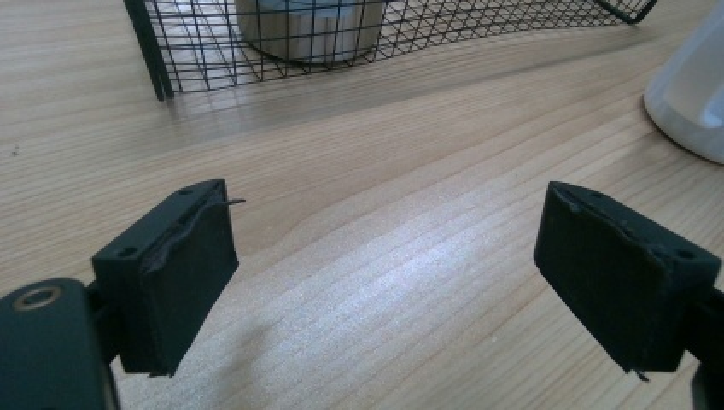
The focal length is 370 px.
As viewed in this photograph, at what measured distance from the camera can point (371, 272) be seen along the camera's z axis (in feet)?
0.469

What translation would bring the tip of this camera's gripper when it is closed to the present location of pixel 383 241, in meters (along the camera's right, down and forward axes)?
(-0.001, 0.013, 0.040)

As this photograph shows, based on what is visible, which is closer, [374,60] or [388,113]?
[388,113]

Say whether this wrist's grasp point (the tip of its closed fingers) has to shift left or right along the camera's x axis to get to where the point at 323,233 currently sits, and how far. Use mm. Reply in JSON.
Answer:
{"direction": "left", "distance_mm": 25}

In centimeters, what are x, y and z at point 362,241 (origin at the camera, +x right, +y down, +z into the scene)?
(0.0, 1.5, 15.1)

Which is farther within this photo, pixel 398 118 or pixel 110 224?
pixel 398 118

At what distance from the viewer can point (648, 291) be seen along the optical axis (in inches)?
2.61

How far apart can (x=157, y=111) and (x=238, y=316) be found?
0.113 meters

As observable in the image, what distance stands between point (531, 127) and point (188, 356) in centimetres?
20.0

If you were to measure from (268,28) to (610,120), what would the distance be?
207mm

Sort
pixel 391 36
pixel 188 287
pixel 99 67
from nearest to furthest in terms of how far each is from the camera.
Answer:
1. pixel 188 287
2. pixel 99 67
3. pixel 391 36

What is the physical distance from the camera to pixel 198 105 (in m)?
0.184

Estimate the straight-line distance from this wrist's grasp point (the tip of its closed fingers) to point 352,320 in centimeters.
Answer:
4.5

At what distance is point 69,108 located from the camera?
17.2cm

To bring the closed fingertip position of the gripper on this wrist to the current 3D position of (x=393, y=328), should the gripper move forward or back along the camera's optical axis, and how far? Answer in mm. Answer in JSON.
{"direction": "forward", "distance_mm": 19}

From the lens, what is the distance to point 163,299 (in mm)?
67

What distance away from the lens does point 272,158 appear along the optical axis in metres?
0.170

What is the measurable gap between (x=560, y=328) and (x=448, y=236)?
5.4 centimetres

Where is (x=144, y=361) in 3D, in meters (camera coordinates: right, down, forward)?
(-0.040, 0.028, 0.067)

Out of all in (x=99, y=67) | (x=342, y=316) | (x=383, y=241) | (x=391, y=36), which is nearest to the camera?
(x=342, y=316)

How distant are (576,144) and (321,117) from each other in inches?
5.57

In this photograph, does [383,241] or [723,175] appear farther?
[723,175]

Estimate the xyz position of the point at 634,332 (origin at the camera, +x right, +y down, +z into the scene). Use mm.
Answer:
(52, 24, 70)

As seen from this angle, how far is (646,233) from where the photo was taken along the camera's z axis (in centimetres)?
7.1

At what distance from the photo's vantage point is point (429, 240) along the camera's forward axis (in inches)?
6.11

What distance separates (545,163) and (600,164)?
33mm

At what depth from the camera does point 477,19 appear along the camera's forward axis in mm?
275
